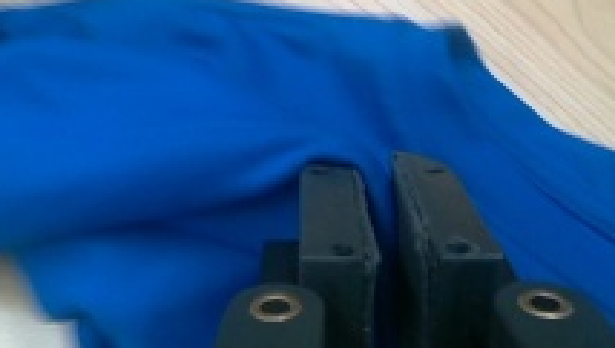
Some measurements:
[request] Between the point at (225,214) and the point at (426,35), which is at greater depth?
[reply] The point at (426,35)
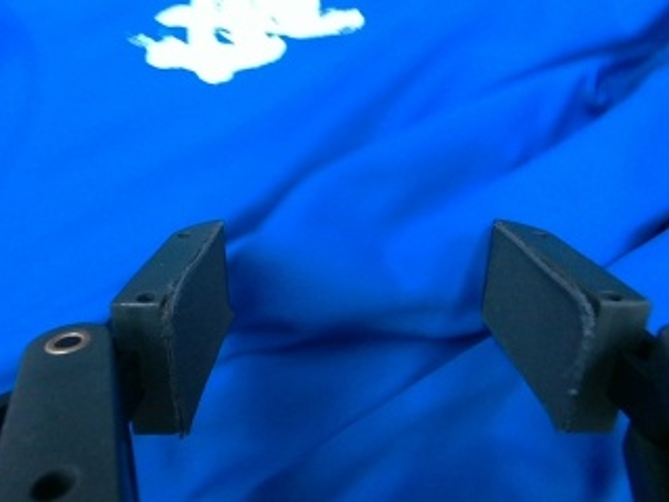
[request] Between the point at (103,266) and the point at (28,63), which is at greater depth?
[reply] The point at (28,63)
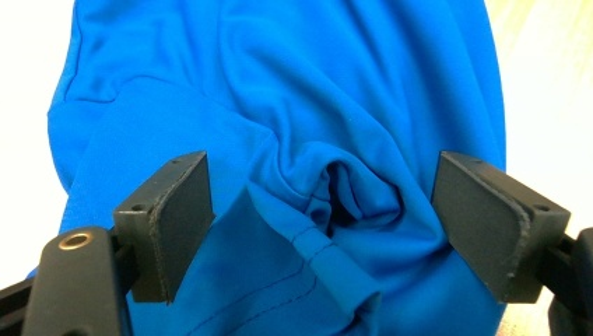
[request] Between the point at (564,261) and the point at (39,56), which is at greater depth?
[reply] The point at (39,56)
